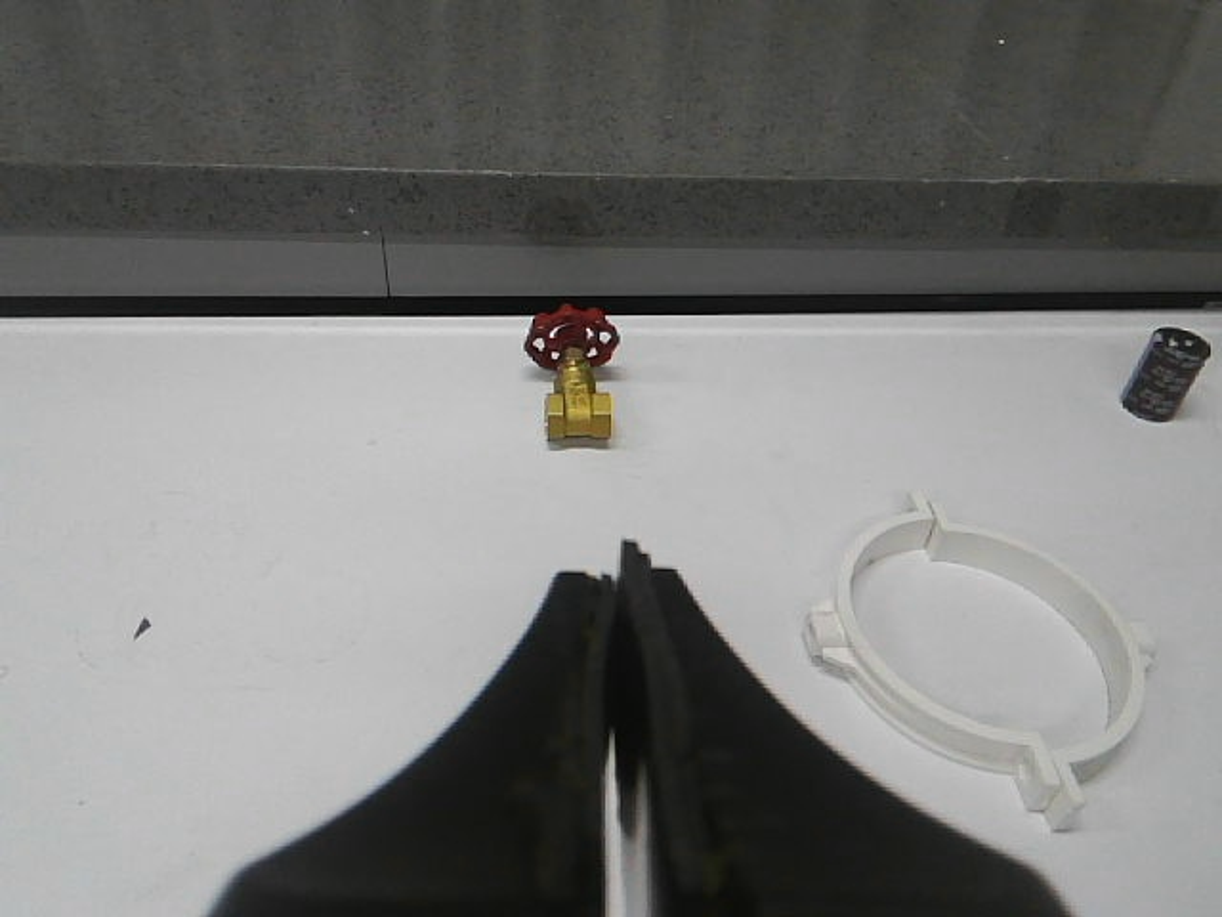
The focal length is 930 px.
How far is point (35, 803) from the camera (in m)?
0.33
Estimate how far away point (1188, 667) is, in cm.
40.3
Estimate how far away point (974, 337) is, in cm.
59.1
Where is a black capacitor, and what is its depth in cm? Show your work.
Location: (1173, 358)
Opposite edges: (1144, 418), (1187, 330)
Apparent span = √((1187 - 1144)² + (418 - 330)²) = 98 px
Actual span ≈ 5.3 cm
Distance = focal length × actual span / apparent span = 930 × 5.3 / 98 = 50.3 cm
